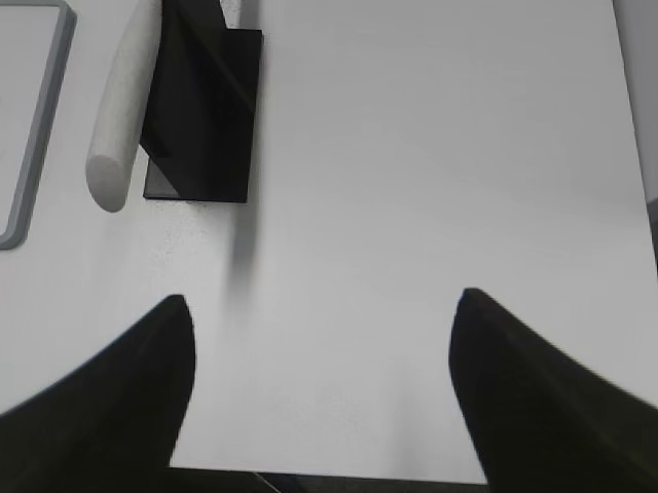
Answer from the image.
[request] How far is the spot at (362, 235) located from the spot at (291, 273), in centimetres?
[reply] 6.1 cm or so.
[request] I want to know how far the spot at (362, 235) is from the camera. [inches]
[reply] Roughly 15.1 in from the viewpoint.
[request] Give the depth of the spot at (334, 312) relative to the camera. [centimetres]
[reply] It's roughly 36.6 cm from the lens.
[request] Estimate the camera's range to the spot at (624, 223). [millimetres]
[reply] 385 mm, roughly.
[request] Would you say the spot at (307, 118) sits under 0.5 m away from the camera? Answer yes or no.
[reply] Yes
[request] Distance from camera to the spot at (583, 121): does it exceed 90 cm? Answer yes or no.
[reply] No
